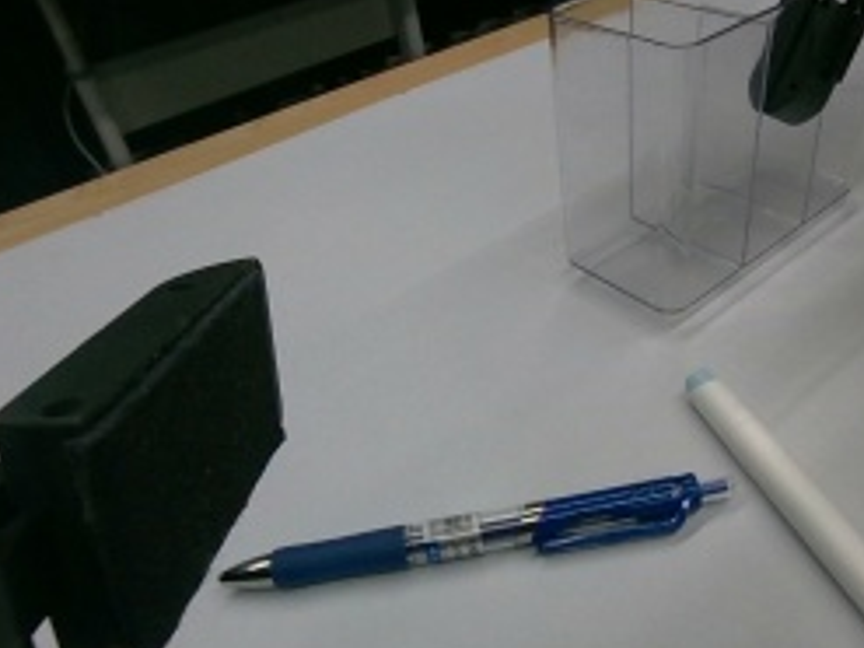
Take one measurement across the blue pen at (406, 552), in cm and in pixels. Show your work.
True size ≈ 14.8 cm
Edges: (230, 584), (725, 495)
Apparent size = √((725 − 230)² + (584 − 495)²) = 503 px
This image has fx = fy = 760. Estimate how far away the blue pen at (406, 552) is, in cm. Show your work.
Distance = focal length × true size ÷ apparent size = 760 × 14.8 ÷ 503 = 22.4 cm
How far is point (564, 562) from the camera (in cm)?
21.8
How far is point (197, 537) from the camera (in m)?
0.08
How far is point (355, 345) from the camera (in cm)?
30.6
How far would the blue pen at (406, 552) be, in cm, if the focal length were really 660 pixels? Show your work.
Distance = focal length × true size ÷ apparent size = 660 × 14.8 ÷ 503 = 19.4 cm
